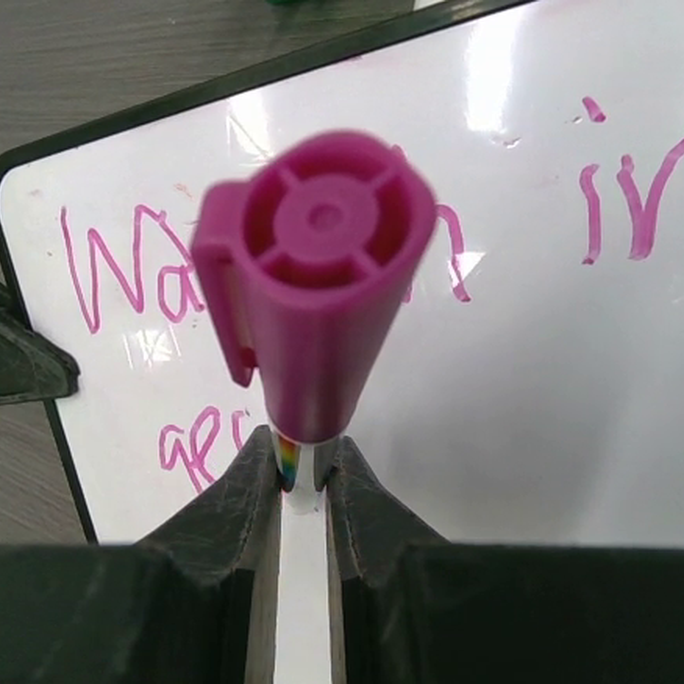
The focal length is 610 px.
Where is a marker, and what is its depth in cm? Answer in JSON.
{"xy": [308, 249], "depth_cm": 5.0}
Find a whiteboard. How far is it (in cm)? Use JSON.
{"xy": [592, 378], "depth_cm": 14.4}
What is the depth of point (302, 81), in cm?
15.3
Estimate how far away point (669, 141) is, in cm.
12.6
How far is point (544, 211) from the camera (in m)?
0.139
